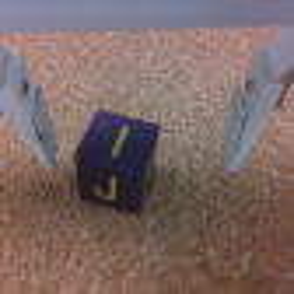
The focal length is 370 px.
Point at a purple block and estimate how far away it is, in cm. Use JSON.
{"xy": [124, 159], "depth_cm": 16.2}
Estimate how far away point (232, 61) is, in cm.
28.7
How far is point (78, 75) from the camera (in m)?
0.264
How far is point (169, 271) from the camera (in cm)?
17.6
